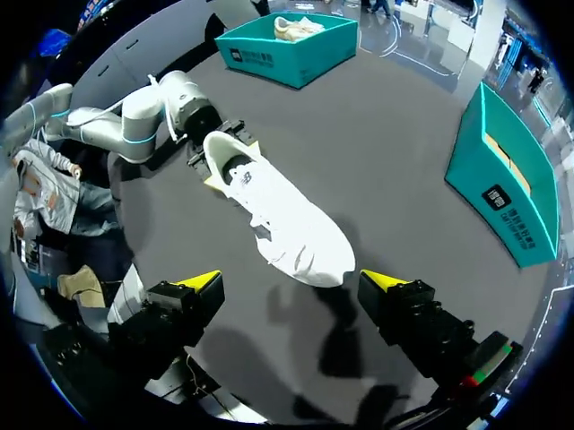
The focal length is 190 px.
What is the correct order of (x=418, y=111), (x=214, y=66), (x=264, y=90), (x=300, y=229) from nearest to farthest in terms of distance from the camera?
(x=300, y=229) < (x=418, y=111) < (x=264, y=90) < (x=214, y=66)

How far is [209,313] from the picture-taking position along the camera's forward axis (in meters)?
0.09

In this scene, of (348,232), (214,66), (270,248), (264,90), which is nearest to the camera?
(270,248)

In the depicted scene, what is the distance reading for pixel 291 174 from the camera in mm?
347

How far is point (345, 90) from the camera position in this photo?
0.41m

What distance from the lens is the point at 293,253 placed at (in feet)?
0.76

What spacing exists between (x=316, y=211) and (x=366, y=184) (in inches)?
4.98

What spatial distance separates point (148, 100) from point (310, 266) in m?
0.46

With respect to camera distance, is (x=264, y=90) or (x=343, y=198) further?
(x=264, y=90)

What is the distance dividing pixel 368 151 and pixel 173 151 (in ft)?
1.57

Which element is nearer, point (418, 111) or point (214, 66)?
point (418, 111)

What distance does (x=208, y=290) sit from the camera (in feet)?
0.28

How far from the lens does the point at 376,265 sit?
27.0 centimetres

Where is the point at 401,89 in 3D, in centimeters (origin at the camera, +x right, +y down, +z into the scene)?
(30.5, -32.4, 38.6)

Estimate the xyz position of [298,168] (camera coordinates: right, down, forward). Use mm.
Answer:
(13, -70, 348)

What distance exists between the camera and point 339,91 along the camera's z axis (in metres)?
0.41

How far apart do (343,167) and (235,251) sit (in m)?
0.24

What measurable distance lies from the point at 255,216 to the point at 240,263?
114 millimetres

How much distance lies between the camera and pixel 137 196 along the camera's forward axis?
0.41 metres

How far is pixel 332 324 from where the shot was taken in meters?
0.25

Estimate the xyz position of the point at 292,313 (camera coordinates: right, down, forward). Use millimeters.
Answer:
(3, 169, 268)

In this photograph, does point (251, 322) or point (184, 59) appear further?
point (184, 59)

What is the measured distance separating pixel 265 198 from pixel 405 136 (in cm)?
32.7
